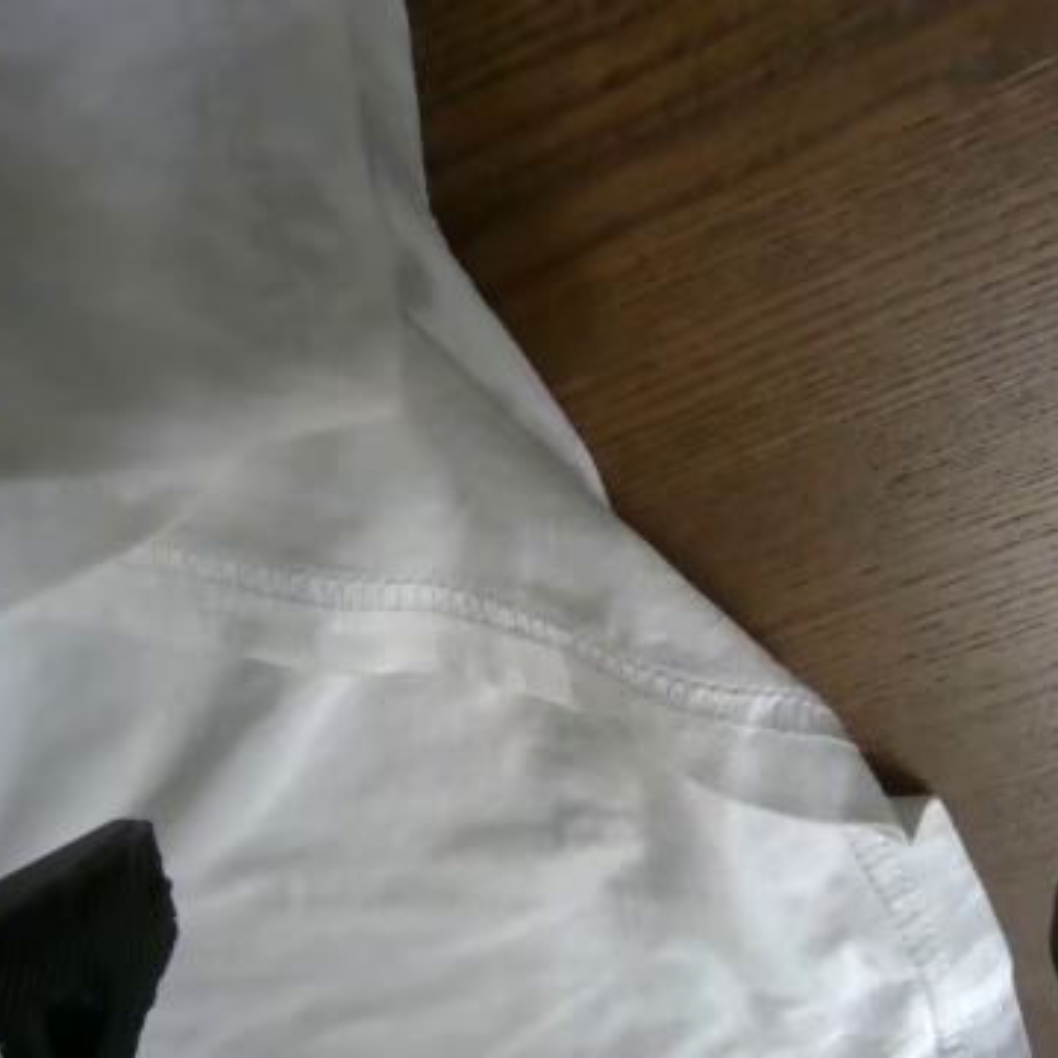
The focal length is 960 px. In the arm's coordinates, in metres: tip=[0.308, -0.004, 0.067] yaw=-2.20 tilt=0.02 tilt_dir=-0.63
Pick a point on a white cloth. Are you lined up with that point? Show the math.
White cloth: at (310, 633)
Where the gripper would land: (613, 557)
Error right in the picture ~ -0.054 m
Error up in the picture ~ -0.016 m
Picture right, in the arm's axes = (cos(yaw), sin(yaw)) = (cos(-2.20), sin(-2.20)) = (-0.589, -0.808)
Picture up, in the arm's axes = (-sin(yaw), cos(yaw)) = (0.808, -0.589)
Move = error right * picture right + error up * picture up = -0.054 * (-0.589, -0.808) + (-0.016) * (0.808, -0.589) = (0.019, 0.053) m
New position = tip + move = (0.308, -0.004) + (0.019, 0.053) = (0.327, 0.049) m
Distance to move = sqrt(0.019**2 + 0.053**2) = 0.056 m
Lined up (within 0.02 m)? 0.056 >= 0.02, so no
